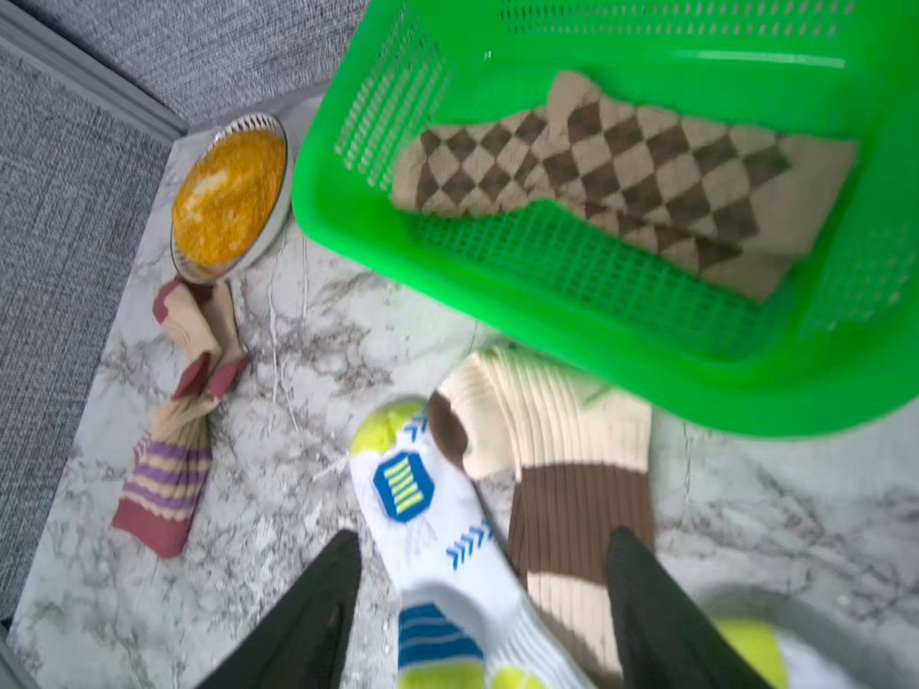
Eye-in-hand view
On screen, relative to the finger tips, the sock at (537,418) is higher.
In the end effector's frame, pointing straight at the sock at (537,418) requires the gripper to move down.
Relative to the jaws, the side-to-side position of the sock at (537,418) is 36 mm right.
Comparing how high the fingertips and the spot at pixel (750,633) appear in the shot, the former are higher.
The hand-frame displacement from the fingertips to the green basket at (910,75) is 219 mm right, 110 mm up and 173 mm forward.
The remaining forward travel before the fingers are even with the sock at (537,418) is 156 mm.
